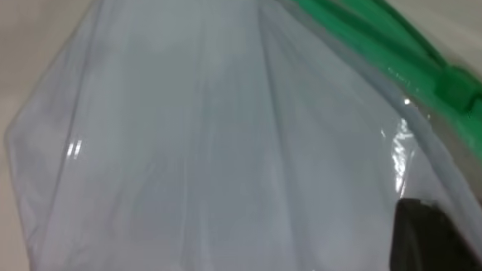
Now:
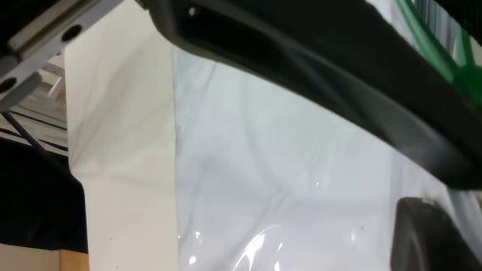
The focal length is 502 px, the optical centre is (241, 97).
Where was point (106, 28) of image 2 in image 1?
out of view
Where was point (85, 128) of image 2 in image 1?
out of view
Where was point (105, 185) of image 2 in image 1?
out of view
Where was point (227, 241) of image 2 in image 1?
out of view
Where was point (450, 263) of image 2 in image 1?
on the gripper
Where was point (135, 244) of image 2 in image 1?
out of view
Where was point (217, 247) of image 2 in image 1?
out of view
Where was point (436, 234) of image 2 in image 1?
on the gripper
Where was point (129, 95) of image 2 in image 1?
out of view
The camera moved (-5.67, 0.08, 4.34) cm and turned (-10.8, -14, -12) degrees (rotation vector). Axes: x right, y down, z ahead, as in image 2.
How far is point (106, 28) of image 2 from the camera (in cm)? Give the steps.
Match in image 1: out of view, so can't triangulate
Estimated depth ≈ 53.5 cm
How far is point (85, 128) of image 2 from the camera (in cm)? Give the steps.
Match in image 1: out of view, so can't triangulate
Estimated depth ≈ 48.8 cm
